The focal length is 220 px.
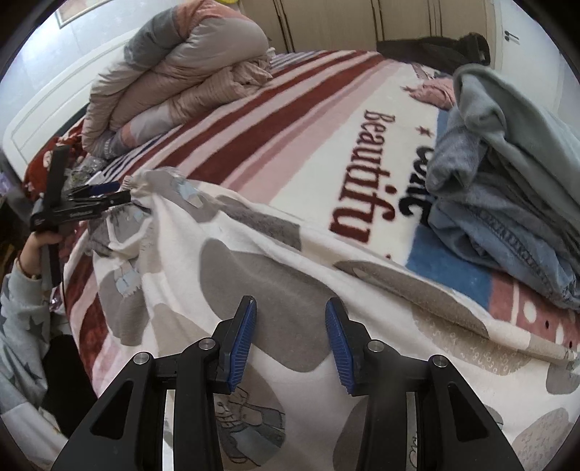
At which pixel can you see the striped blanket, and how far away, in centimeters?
(290, 120), 32.6 centimeters

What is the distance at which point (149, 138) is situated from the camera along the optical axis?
0.500 meters

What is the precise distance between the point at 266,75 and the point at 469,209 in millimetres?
620

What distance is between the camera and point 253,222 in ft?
0.554

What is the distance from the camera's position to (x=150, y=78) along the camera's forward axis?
386 mm

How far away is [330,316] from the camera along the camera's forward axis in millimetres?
106

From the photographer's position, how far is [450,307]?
10.8cm

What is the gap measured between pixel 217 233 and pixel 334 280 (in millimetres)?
96

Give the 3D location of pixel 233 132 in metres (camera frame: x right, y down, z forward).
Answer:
(-0.095, -0.199, 0.343)

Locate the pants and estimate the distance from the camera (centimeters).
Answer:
(181, 232), 17.5 centimeters

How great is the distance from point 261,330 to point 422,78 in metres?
0.704

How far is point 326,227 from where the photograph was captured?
0.188m

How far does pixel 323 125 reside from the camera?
0.971ft

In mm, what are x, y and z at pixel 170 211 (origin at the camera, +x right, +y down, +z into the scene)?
(-113, -33, 191)

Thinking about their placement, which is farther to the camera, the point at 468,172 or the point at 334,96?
the point at 334,96

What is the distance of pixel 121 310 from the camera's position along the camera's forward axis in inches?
5.81

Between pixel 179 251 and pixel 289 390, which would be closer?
pixel 289 390

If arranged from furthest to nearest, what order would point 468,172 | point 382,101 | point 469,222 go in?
point 382,101 → point 469,222 → point 468,172

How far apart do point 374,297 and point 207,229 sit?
134 millimetres
